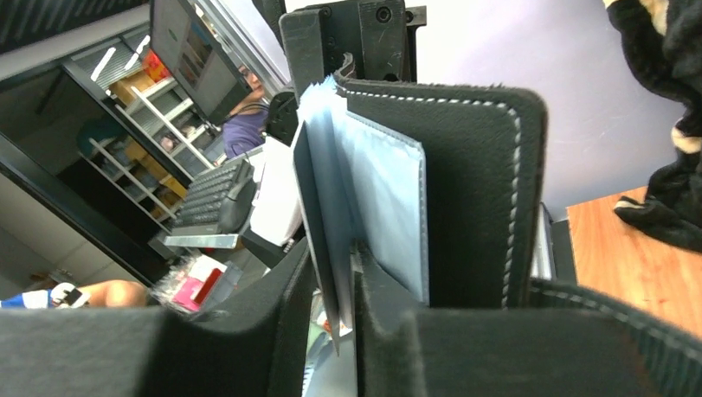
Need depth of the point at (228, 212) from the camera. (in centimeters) 57.9 cm.
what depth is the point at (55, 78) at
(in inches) 157.1 in.
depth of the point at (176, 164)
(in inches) 167.3 in.
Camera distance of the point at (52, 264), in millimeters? 3784 mm.
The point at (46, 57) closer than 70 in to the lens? No.
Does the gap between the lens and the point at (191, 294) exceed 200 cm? Yes.
